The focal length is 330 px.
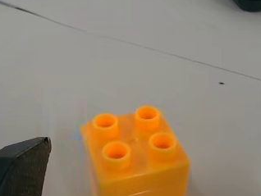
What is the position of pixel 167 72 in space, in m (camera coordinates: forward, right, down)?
(0.233, 0.026, -0.018)

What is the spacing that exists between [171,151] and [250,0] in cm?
26.5

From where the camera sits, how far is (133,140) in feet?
0.40

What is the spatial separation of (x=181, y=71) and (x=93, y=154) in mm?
134

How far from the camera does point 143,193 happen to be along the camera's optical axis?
0.367 ft

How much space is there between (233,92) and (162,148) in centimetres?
11.2

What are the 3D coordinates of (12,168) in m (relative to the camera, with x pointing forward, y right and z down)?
(0.073, -0.027, 0.016)

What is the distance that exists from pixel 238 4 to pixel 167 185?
271 mm

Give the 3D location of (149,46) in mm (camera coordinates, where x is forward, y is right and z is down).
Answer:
(269, 15, -42)

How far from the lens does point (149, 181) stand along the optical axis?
10.9 centimetres

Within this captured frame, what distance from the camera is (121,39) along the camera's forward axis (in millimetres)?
281

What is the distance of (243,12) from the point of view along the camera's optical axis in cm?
33.7

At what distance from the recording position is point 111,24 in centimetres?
30.7

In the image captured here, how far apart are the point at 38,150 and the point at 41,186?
0.42 inches

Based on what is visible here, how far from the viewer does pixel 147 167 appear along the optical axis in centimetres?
10.9

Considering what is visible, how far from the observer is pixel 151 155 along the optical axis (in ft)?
0.37

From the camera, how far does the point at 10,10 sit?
33.3 centimetres
